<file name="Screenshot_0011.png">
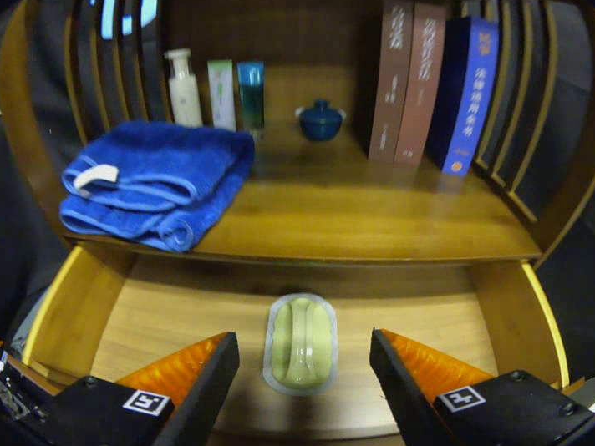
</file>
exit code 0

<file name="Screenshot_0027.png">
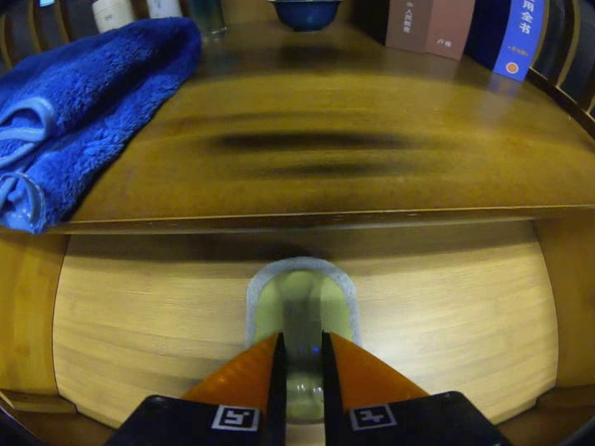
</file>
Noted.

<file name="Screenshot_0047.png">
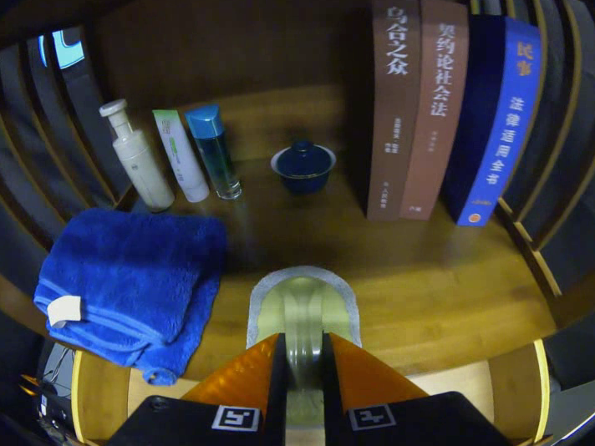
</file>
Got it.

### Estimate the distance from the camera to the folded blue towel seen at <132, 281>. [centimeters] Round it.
20 cm, roughly.

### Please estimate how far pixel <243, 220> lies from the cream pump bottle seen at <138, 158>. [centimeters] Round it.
Around 16 cm, point to point.

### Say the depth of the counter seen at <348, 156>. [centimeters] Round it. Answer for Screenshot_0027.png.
10 cm.

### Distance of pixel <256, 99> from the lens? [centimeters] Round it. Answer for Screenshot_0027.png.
Maybe 13 cm.

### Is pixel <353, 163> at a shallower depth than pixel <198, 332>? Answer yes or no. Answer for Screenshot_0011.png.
No.

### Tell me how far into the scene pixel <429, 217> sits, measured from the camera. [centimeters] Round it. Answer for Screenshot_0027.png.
Estimated at 9 cm.

